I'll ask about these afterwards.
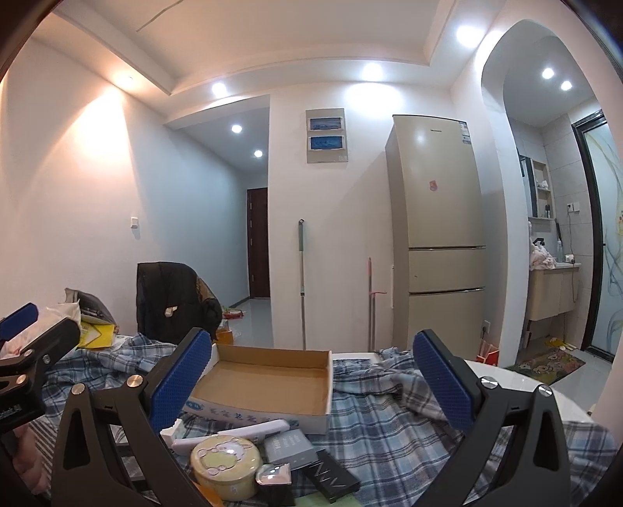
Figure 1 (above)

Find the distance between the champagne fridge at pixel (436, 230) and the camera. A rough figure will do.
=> 4 ft
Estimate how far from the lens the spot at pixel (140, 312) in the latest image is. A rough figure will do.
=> 4 ft
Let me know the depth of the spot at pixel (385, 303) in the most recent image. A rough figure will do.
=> 6 ft
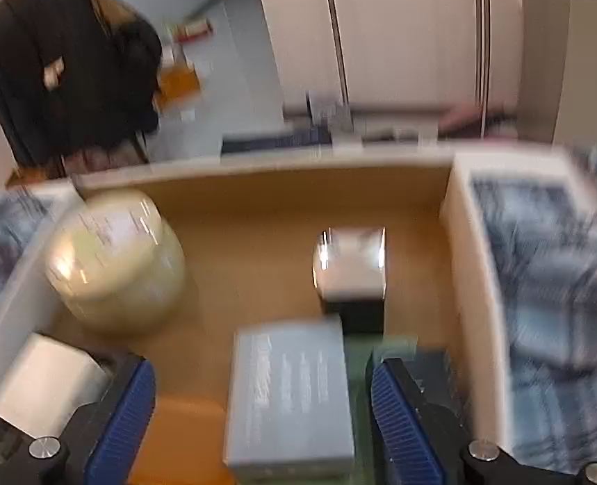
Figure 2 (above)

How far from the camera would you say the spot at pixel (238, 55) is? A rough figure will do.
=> 8 ft
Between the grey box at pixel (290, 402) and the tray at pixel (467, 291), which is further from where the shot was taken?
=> the tray
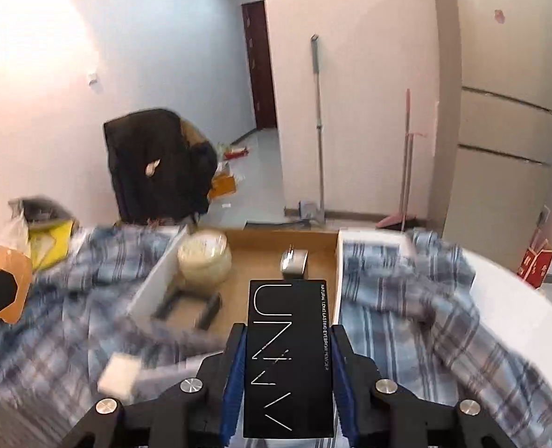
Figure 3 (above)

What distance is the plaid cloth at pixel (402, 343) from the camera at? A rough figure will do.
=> 1 ft
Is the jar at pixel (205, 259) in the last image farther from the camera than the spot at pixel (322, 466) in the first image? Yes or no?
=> yes
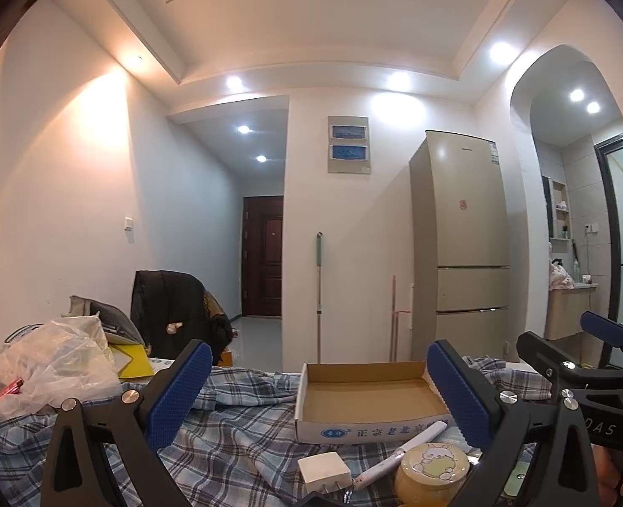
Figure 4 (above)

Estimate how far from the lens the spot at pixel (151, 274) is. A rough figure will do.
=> 4 ft
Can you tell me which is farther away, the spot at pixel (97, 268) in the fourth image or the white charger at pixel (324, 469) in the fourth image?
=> the spot at pixel (97, 268) in the fourth image
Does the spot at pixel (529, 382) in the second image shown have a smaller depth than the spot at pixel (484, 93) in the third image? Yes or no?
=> yes
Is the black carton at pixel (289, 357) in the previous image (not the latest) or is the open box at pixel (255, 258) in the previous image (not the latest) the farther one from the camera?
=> the open box
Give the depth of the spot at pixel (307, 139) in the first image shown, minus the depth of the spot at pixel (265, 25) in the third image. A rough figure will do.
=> -6 ft
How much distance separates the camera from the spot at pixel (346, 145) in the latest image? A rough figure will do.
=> 6 ft
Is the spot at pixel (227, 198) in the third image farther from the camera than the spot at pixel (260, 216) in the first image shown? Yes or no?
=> no
